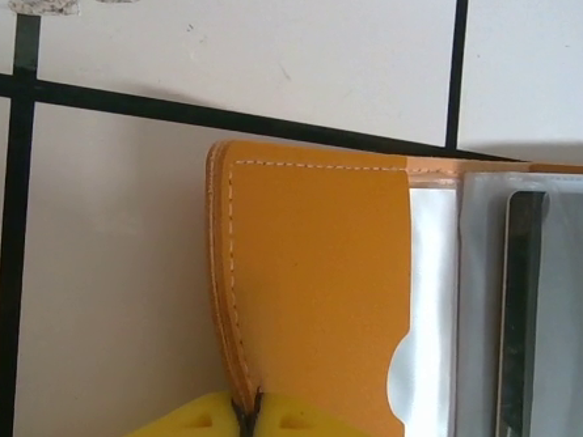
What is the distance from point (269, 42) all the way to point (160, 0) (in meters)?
0.024

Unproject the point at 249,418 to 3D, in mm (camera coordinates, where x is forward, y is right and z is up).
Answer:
(80, -7, -31)

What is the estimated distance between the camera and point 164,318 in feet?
0.330

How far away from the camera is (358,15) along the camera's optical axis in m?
0.121

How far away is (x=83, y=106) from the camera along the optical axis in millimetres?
92

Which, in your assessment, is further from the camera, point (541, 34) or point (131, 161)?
point (541, 34)

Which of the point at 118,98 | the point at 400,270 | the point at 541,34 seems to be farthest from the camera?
the point at 541,34

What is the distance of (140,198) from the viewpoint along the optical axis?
98 mm

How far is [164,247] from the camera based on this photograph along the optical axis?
10.0 centimetres

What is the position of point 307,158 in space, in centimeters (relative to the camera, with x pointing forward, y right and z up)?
(11.1, 0.3, 1.3)

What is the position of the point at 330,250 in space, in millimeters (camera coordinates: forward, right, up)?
(112, 8, -7)

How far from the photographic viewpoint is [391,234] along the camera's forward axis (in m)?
0.118

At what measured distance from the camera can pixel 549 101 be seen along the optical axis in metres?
0.153

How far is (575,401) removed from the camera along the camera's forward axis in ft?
0.455

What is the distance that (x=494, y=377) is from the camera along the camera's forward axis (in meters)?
0.129

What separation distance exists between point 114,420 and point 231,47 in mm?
78

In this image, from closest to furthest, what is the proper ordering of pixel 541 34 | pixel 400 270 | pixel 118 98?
pixel 118 98 → pixel 400 270 → pixel 541 34

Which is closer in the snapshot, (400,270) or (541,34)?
(400,270)

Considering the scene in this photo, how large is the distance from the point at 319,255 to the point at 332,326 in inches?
0.61

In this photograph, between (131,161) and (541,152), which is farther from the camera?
(541,152)

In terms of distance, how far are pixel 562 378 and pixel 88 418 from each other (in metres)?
0.115

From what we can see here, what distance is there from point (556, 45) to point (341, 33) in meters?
0.072

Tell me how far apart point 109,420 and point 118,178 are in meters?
0.047
